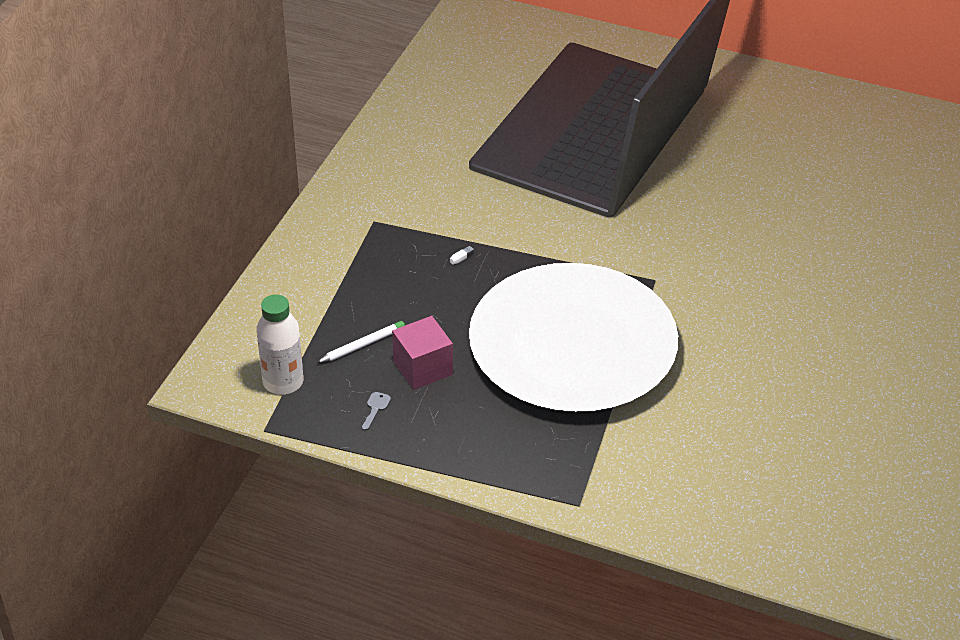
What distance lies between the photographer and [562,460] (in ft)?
6.187

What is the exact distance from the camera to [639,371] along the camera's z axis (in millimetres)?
1968

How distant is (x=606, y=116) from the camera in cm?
229.9

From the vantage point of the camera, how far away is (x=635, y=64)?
238.2 cm

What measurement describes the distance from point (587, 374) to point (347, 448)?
0.288 metres

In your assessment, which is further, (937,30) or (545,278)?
(937,30)

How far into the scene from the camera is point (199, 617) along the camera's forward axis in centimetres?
288.4

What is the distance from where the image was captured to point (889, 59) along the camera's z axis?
233.8 cm

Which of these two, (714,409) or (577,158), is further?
(577,158)

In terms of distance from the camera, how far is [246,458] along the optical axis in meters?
3.080

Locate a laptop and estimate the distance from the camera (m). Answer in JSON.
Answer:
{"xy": [592, 115], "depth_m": 2.301}

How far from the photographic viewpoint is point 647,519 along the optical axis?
1831mm

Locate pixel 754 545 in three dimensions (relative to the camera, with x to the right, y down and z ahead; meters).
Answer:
(0.286, 0.235, 1.808)

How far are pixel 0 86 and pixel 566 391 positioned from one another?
0.749 meters

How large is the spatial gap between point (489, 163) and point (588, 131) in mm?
145

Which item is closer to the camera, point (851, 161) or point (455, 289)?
point (455, 289)

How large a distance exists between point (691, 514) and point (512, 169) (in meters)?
0.582

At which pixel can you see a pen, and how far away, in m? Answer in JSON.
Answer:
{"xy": [361, 343], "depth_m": 1.998}

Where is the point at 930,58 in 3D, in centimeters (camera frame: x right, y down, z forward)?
(60.0, -34.8, 231.3)
